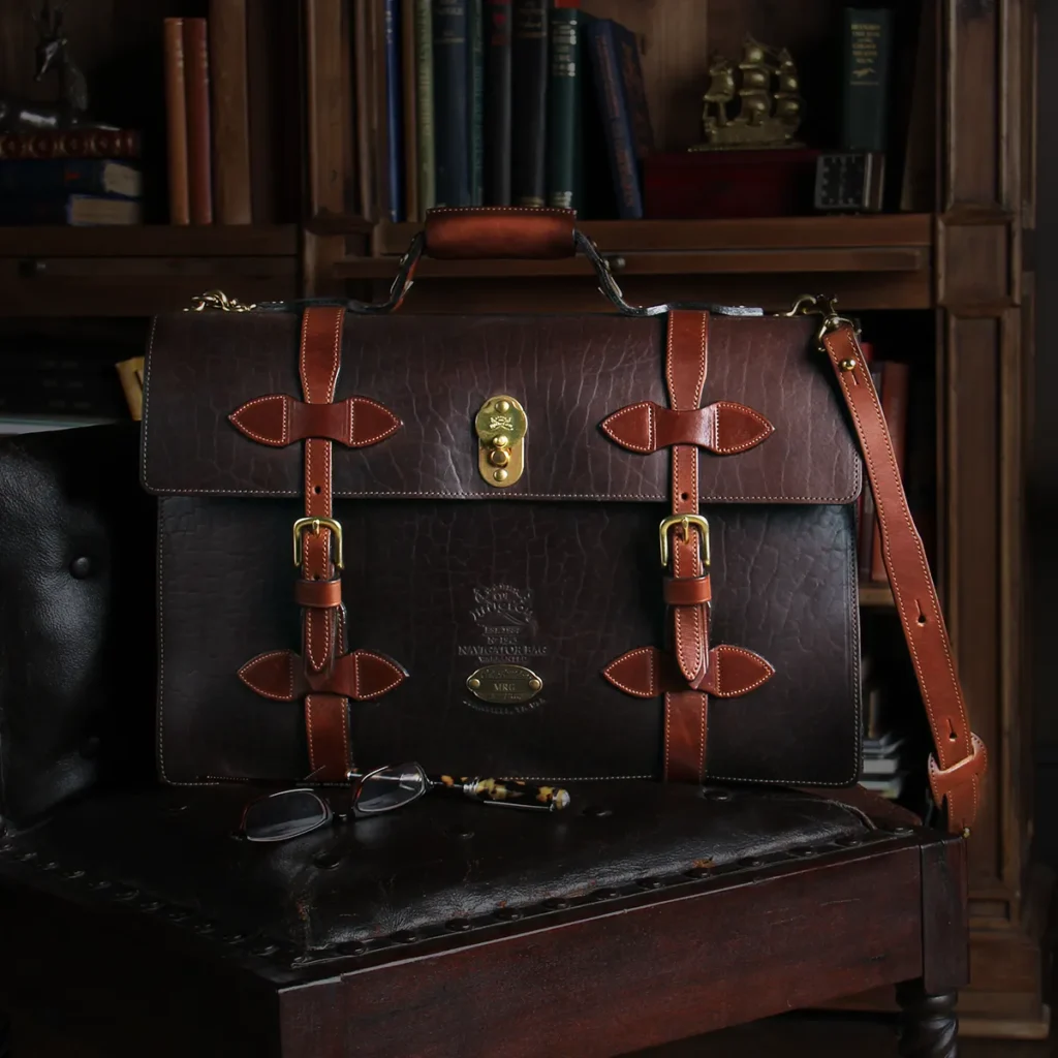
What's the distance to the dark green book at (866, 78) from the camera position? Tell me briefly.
The depth is 6.1 ft.
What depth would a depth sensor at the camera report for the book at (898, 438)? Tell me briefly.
Estimated at 6.1 ft.
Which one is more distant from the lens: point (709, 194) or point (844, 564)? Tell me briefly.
Point (709, 194) sits farther back.
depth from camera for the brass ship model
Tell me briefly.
Looks like 6.3 ft.
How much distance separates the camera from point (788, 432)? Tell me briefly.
About 4.5 ft from the camera.
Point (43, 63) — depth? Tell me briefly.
Somewhere near 6.6 ft.
